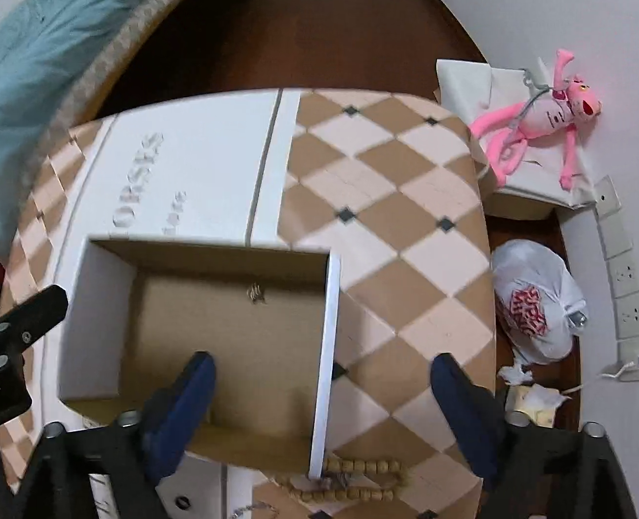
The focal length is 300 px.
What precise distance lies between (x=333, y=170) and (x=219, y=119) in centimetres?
14.1

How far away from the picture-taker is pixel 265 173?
0.844 ft

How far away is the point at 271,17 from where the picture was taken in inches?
43.12

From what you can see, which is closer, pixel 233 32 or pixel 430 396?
pixel 430 396

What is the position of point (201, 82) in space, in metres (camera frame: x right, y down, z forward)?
(-0.447, -0.678, 0.942)

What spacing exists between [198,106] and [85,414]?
12.51 inches

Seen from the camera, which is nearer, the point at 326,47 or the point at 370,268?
the point at 370,268

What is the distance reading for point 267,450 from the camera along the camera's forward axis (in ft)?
0.508

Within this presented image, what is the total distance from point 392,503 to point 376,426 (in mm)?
68

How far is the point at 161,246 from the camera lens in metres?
0.173

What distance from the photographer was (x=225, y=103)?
292 millimetres

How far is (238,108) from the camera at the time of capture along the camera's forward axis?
287 millimetres

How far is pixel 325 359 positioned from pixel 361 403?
0.082 meters

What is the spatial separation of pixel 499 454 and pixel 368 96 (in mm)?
320

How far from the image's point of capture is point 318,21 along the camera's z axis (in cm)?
106.3

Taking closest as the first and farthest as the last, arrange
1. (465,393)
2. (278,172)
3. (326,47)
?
(465,393) < (278,172) < (326,47)

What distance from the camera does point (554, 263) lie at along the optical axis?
52.2 centimetres

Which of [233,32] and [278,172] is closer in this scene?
[278,172]

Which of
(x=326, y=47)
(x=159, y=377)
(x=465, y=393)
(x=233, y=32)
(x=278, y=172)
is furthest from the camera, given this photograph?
(x=233, y=32)

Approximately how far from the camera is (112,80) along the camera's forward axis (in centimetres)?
48.7

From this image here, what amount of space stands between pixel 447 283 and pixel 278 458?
6.81 inches

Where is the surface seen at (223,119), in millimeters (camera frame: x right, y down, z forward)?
(-100, -147, 282)

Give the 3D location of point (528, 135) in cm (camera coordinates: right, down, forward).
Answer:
(49.5, -30.3, 55.3)
